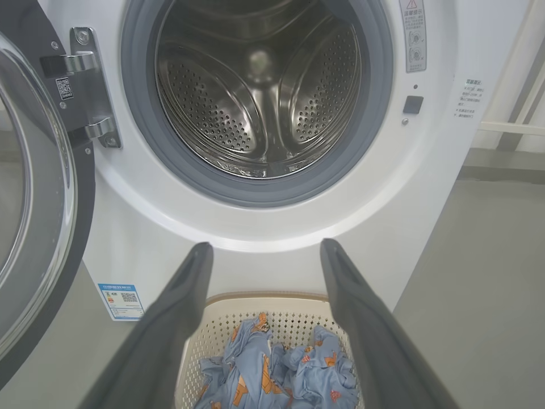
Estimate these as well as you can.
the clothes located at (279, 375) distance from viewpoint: 18.1 in
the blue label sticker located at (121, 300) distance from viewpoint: 20.7 in
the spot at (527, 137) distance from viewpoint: 51.1 in
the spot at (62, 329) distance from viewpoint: 21.9 in
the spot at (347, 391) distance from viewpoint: 15.2 in
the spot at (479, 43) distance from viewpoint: 11.8 in
